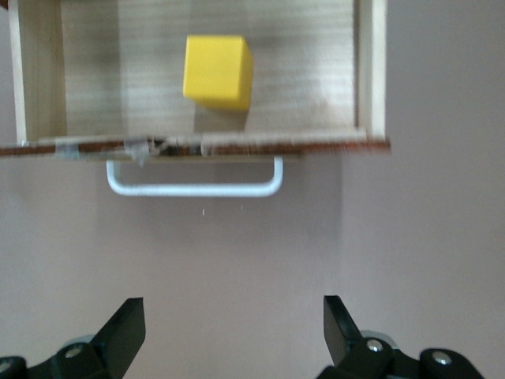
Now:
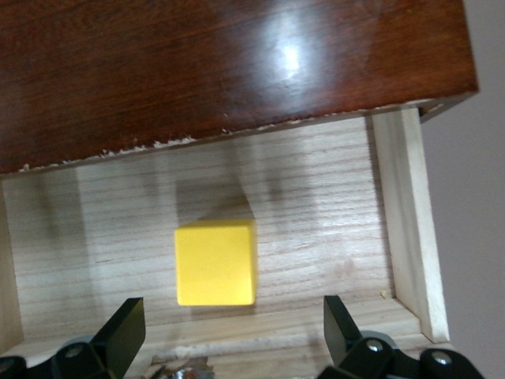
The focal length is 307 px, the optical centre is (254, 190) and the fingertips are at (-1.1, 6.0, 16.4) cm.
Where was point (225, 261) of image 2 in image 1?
[221, 62]
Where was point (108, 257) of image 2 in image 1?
[136, 82]
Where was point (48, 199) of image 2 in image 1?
[94, 32]
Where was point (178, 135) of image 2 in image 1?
out of view
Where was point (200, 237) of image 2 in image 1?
[205, 43]
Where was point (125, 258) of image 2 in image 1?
[148, 84]
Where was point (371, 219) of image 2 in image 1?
[346, 67]
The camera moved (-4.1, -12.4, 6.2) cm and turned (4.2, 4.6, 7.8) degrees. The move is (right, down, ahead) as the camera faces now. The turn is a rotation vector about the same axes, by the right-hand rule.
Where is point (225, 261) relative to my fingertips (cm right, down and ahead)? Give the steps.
In image 1: (221, 62)
Lens distortion: small
Without the rotation = (221, 62) rotated by (-4.2, -4.6, -7.8) degrees = (182, 93)
Disparity in y = 93 - 261 = -168 px
Pixels from centre = 93 - 190 = -97 px
Depth = (focal length * move down - pixels from centre * move ahead) / disparity = (307 * (-12.4) - (-97) * 6.2) / (-168) = (-3806.8 - (-601.4)) / (-168) = -3205.4 / (-168) = 19.1 cm
Right of the camera = (x - centre x) * depth / focal length = (225 - 254) * 19.1 / 307 = -1.8 cm
Down from the camera = (y - centre y) * depth / focal length = (261 - 190) * 19.1 / 307 = 4.4 cm
From the fingertips = (right, down, depth) - fingertips = (-1.8, 4.4, 19.1) - (-1.1, 6.0, 16.4) = (-0.7, -1.6, 2.7) cm
Would closing now pinch that exact spot? no
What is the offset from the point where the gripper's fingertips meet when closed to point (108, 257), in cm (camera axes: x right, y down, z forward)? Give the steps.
In image 1: (136, 82)
Lens distortion: small
Without the rotation = (136, 82) rotated by (-4.2, -4.6, -7.8) degrees = (97, 122)
Disparity in y = 122 - 257 = -135 px
Pixels from centre = 122 - 190 = -68 px
Depth = (focal length * move down - pixels from centre * move ahead) / disparity = (307 * (-12.4) - (-68) * 6.2) / (-135) = (-3806.8 - (-421.6)) / (-135) = -3385.2 / (-135) = 25.1 cm
Right of the camera: about -12.1 cm
Down from the camera: about 5.5 cm
From the fingertips = (right, down, depth) - fingertips = (-12.1, 5.5, 25.1) - (-1.1, 6.0, 16.4) = (-11.0, -0.5, 8.7) cm
Would closing now pinch that exact spot? no
